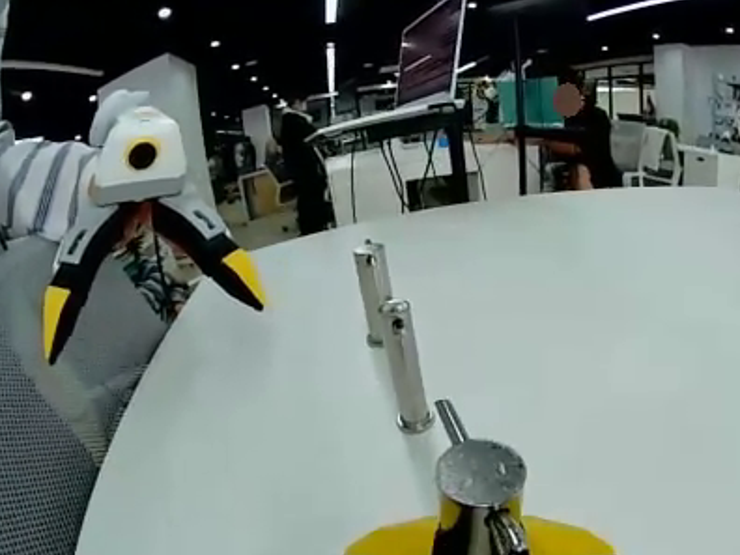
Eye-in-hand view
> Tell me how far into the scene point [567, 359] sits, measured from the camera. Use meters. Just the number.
0.201
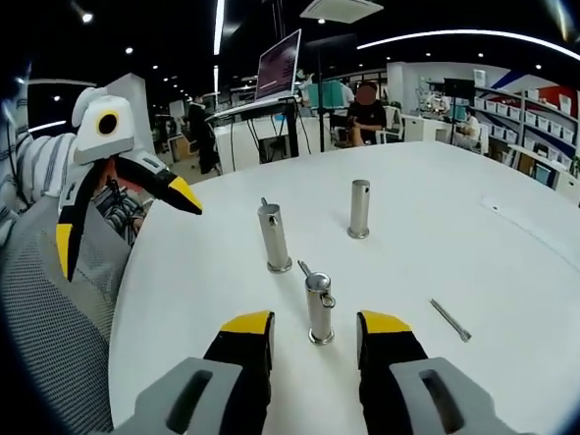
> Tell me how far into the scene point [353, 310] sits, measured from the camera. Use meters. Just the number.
0.150
